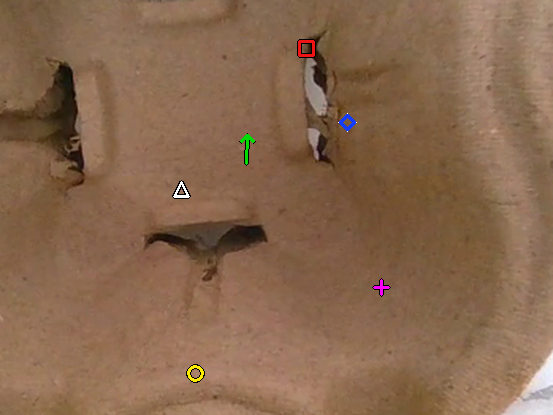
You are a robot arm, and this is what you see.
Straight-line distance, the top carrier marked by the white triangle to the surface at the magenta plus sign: 4.2 centimetres.
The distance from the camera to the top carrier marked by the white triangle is 11.9 centimetres.
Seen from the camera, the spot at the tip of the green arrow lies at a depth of 12.1 centimetres.
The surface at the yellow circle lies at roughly 8.5 centimetres from the camera.
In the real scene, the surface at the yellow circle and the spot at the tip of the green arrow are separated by 5.2 centimetres, point to point.
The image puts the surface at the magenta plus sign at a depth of 10.2 centimetres.
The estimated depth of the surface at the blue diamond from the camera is 11.2 centimetres.
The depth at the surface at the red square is 12.0 centimetres.
